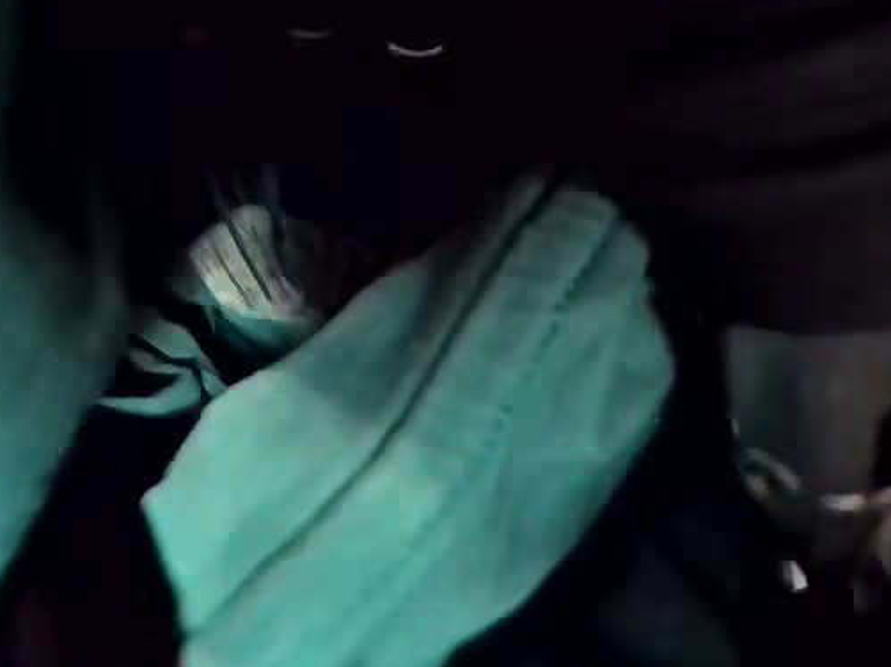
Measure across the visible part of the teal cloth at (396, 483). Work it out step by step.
True span: about 7.4 cm
Edges: (188, 636), (646, 300)
Span in the image = sqrt((646 - 188)^2 + (636 - 300)^2) = 568 px
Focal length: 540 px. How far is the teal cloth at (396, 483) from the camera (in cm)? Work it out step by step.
Depth = focal length * true span / span in the image = 540 * 7.4 / 568 = 7.0 cm
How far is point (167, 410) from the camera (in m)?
0.10
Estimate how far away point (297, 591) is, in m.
0.07
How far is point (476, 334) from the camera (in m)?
0.07
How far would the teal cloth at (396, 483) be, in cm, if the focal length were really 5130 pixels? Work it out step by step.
Depth = focal length * true span / span in the image = 5130 * 7.4 / 568 = 66.8 cm
